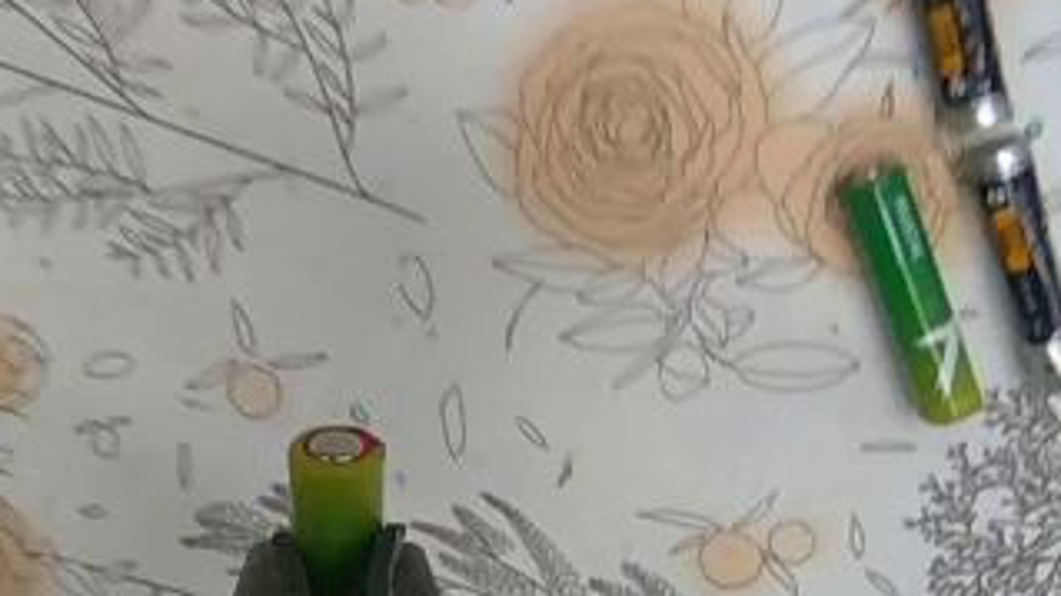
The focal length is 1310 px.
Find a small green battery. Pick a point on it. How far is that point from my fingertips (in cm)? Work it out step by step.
Where the fingertips would meet: at (348, 572), depth ≈ 14.9 cm
Small green battery: at (886, 224), depth ≈ 20.5 cm
Ahead = object depth − fingertip depth = 20.5 − 14.9 = 5.6 cm
Right of the fingertips ≈ 8.4 cm
Down from the fingertips ≈ -4.7 cm
Total distance = √(ahead² + right² + down²) = √(5.6² + 8.4² + (-4.7)²) = 11.1 cm
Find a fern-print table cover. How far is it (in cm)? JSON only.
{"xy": [221, 74], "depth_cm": 21.2}
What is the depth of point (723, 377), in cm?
22.3
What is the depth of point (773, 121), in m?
0.210
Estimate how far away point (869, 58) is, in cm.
20.7
